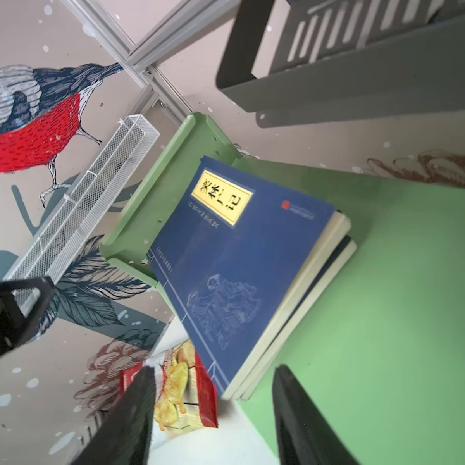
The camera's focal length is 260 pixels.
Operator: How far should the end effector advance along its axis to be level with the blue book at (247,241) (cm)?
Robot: Around 11.2 centimetres.
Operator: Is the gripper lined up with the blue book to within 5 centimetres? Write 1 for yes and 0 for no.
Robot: 1
